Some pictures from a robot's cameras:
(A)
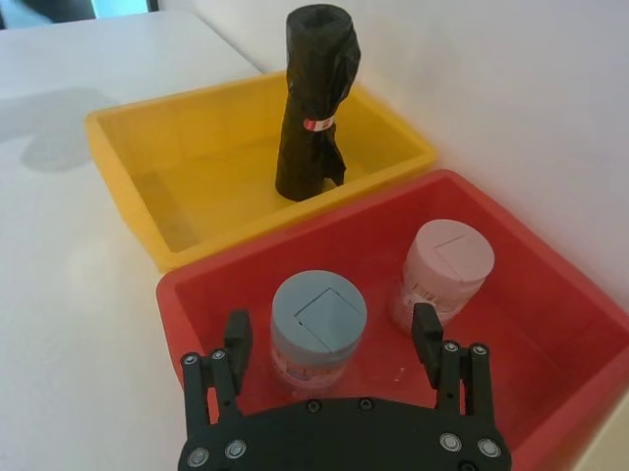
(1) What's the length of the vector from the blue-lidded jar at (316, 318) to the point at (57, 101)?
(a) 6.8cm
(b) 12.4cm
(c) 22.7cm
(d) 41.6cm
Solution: (d) 41.6cm
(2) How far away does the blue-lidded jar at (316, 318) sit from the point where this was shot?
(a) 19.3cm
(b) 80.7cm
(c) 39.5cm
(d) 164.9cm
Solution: (a) 19.3cm
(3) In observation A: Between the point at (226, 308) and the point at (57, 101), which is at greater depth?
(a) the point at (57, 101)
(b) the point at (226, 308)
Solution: (a) the point at (57, 101)
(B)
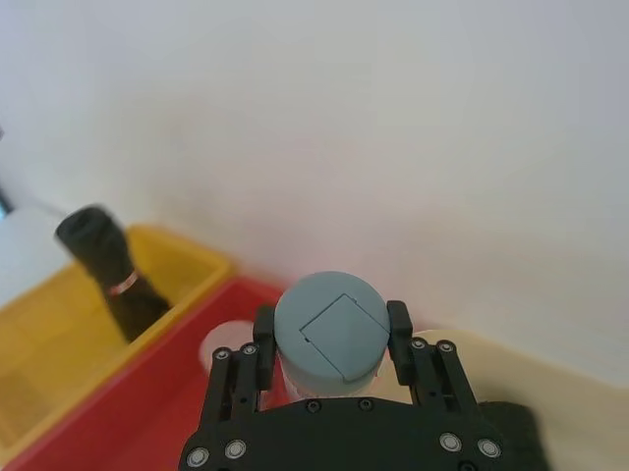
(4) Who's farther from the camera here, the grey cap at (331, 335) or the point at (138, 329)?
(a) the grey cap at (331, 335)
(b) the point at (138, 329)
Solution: (b) the point at (138, 329)
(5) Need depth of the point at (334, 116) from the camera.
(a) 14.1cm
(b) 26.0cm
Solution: (b) 26.0cm
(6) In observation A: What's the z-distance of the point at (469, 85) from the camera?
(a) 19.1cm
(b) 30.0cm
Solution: (b) 30.0cm
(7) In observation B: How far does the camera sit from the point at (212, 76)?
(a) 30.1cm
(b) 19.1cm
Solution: (a) 30.1cm
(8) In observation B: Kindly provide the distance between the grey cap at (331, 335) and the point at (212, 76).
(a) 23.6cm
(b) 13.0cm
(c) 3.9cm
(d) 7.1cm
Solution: (a) 23.6cm
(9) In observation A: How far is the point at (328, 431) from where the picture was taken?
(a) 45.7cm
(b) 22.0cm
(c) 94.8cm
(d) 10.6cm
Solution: (d) 10.6cm
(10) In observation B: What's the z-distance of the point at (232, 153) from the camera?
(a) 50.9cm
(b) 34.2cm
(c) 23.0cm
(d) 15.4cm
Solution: (b) 34.2cm
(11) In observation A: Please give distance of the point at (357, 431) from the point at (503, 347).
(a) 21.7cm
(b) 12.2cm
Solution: (a) 21.7cm
